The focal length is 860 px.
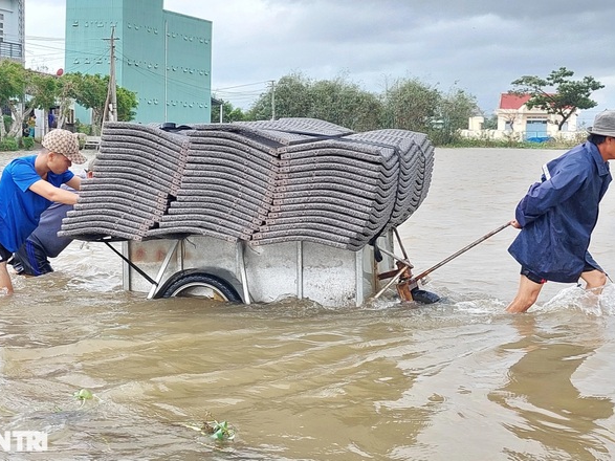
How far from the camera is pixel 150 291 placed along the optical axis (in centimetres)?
677

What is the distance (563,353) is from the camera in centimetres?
558

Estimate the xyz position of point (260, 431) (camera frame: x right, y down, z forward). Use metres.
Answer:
(-0.22, 0.93, 4.01)

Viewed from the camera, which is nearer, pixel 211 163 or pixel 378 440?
pixel 378 440

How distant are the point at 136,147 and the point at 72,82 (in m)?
49.5

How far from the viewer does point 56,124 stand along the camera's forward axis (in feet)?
190

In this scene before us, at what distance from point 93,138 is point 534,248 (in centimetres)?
4415

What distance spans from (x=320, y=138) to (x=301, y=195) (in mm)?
598

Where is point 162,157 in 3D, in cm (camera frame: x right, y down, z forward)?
(-106, -54, 632)

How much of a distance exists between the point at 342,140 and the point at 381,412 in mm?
2434

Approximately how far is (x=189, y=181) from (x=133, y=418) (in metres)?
2.50

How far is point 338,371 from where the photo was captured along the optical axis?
504 cm

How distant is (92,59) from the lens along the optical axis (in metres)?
73.3

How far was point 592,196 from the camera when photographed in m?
5.97

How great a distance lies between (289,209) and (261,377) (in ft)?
4.92

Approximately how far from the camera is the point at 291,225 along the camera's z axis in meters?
6.00

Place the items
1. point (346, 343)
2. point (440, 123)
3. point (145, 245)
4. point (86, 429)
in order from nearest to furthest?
point (86, 429), point (346, 343), point (145, 245), point (440, 123)

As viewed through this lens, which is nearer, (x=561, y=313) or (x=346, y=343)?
(x=346, y=343)

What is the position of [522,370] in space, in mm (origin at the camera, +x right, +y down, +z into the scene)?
(1280, 834, 5150)

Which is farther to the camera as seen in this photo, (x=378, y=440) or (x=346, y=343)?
(x=346, y=343)

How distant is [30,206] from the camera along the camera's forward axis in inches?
269

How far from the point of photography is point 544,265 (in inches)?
239

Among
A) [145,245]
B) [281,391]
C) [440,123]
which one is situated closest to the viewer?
[281,391]
